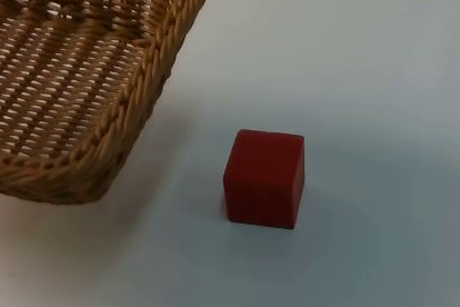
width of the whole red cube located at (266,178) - 6.0 centimetres
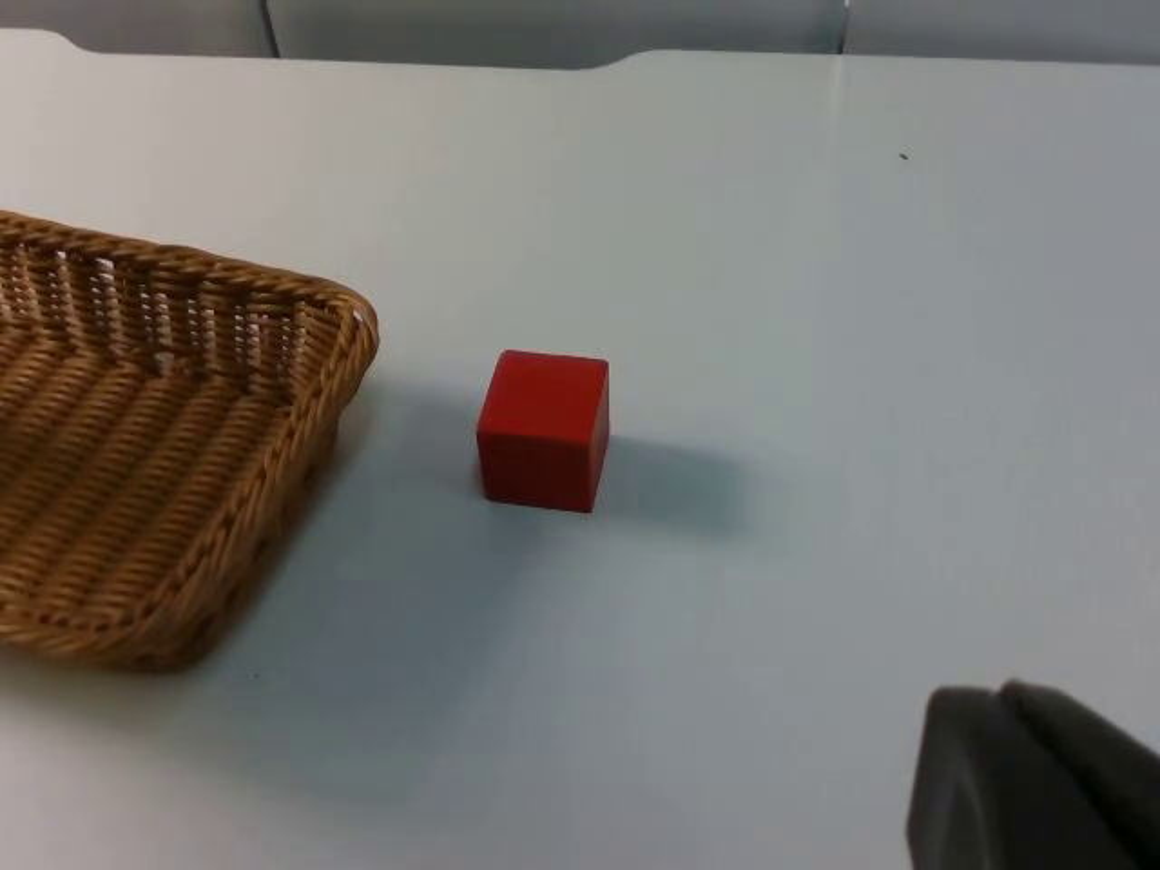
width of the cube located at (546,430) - 5.9 centimetres
